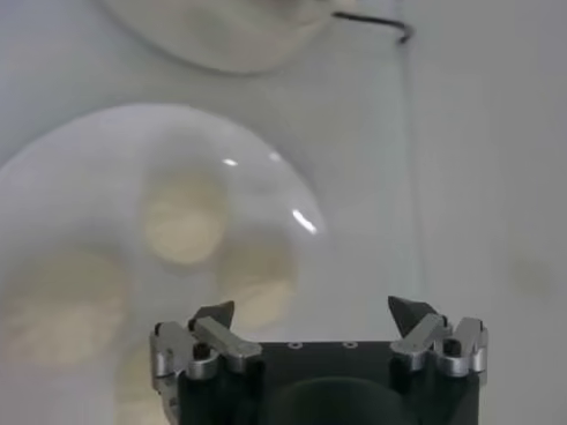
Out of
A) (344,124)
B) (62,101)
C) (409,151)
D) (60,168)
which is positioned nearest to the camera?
(60,168)

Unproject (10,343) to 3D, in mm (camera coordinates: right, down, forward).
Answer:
(-182, 87, 256)

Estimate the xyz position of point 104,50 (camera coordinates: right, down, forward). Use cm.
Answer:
(-15.6, -14.1, 33.7)

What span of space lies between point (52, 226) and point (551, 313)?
19.04 inches

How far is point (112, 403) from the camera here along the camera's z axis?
0.937 ft

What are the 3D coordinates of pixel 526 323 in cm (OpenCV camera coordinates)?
(27.6, 12.6, 41.7)

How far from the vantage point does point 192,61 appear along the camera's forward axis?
37.7 centimetres

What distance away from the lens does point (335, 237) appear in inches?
17.33

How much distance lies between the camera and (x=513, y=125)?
44.7 cm

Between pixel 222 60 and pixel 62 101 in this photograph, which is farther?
pixel 222 60

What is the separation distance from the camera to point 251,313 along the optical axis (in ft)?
1.192

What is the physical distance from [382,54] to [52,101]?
1.416ft

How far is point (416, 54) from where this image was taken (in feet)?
1.874

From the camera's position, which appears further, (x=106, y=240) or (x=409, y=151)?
(x=409, y=151)

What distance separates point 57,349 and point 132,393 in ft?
0.213

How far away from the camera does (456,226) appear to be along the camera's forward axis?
494 mm

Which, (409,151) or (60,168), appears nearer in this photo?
(60,168)

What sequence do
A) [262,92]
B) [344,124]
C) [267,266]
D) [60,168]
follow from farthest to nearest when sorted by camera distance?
[344,124] > [262,92] > [267,266] > [60,168]

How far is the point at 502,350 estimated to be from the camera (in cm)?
43.4

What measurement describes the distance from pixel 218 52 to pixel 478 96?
333 millimetres

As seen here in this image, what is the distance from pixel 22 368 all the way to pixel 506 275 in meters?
0.477

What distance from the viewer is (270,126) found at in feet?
1.374

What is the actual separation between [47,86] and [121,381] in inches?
9.40
